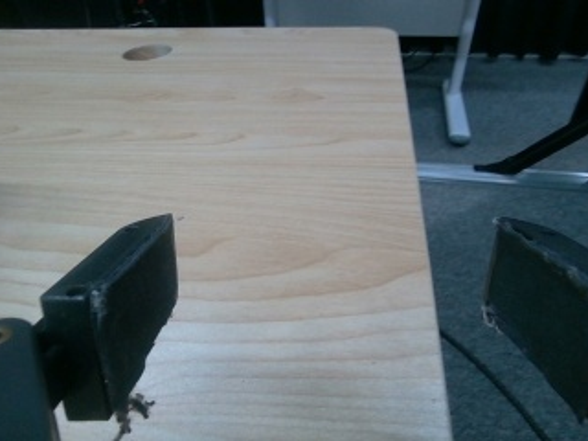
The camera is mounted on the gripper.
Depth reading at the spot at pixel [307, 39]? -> 41.5cm
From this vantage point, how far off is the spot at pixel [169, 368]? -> 14.0cm
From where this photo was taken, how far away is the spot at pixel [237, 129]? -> 27.2cm
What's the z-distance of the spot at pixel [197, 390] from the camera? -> 13.4cm
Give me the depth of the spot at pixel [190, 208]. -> 20.9cm
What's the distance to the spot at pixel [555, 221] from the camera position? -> 104.5cm
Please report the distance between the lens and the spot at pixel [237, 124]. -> 27.8cm
